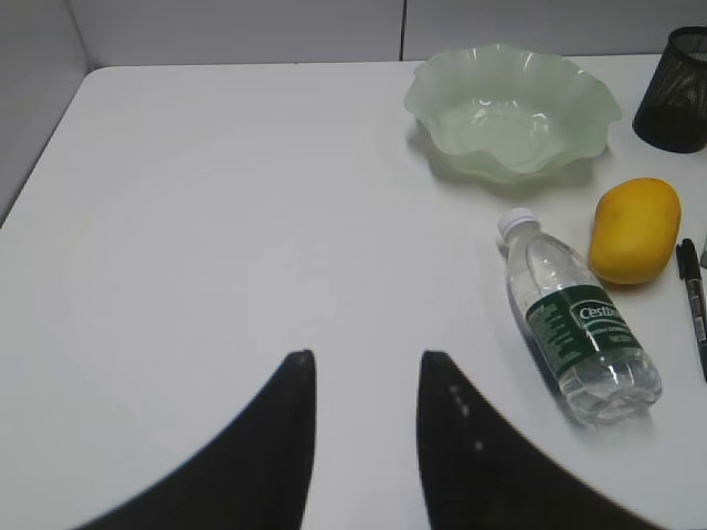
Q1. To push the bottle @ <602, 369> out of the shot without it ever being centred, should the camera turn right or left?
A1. Left.

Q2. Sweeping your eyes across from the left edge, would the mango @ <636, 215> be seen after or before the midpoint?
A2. After.

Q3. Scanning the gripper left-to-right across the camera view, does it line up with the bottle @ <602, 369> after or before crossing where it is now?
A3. After.

